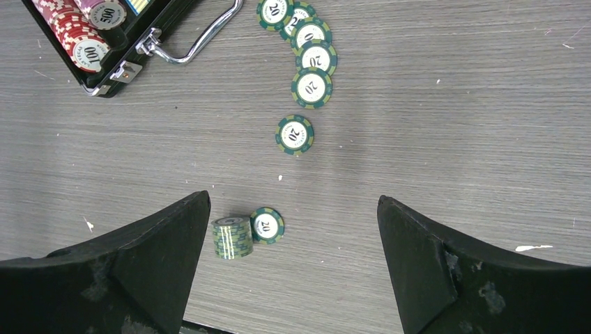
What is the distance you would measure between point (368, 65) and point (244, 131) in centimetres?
14.1

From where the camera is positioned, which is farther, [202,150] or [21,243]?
[21,243]

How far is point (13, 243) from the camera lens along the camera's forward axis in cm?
44.1

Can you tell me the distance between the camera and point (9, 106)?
1.358 ft

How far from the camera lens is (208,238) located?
1.140ft

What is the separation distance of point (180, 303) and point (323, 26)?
0.258 metres

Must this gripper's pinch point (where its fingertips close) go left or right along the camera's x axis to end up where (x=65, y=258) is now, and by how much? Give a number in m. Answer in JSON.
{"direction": "left", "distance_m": 0.050}

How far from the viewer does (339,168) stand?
0.297 m

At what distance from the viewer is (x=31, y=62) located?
39.4 cm

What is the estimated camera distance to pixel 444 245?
0.085 metres

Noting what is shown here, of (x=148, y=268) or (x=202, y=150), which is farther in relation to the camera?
(x=202, y=150)

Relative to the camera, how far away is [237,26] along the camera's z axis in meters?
0.311

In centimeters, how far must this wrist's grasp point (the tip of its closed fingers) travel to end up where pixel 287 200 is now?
16.7

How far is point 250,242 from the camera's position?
310 mm

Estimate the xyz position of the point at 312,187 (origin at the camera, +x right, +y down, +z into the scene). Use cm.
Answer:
(1.5, 2.0, 30.7)

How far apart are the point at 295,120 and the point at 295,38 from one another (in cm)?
7.9

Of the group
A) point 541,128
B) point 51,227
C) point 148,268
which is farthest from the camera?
point 51,227

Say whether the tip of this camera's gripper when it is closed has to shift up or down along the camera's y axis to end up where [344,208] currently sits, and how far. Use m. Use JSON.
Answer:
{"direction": "down", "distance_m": 0.023}

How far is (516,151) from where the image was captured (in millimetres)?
254

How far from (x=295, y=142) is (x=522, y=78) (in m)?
0.202

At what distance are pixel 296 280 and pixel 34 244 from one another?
0.393 meters

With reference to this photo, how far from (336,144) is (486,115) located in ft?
0.433

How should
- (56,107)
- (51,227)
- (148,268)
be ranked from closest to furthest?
1. (148,268)
2. (56,107)
3. (51,227)

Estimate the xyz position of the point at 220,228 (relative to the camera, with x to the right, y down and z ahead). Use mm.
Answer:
(-75, 59, 295)

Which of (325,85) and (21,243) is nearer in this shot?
(325,85)

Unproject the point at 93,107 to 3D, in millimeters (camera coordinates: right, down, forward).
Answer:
(-255, -76, 374)

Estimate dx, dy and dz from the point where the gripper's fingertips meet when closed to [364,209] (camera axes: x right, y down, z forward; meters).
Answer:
(0.069, 0.023, 0.145)
